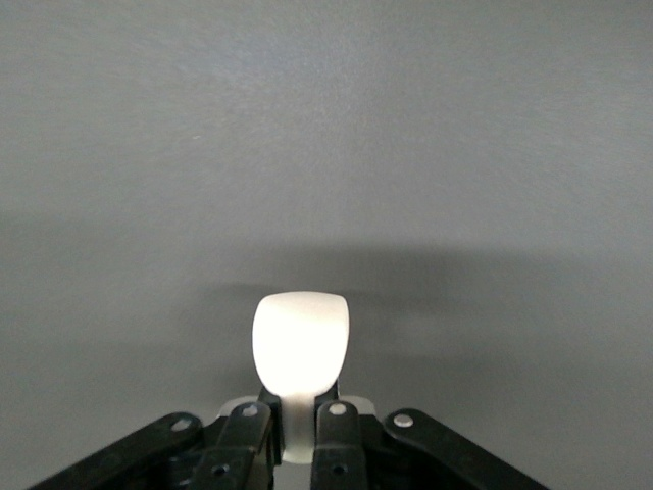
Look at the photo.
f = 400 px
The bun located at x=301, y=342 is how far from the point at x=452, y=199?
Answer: 0.102 meters
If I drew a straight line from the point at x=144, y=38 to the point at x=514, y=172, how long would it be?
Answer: 0.176 meters
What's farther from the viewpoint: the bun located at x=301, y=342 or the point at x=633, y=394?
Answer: the point at x=633, y=394
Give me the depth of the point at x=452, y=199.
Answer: 0.185 meters
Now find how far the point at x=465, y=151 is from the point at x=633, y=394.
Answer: 0.157 meters
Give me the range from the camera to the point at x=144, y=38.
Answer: 0.169 meters
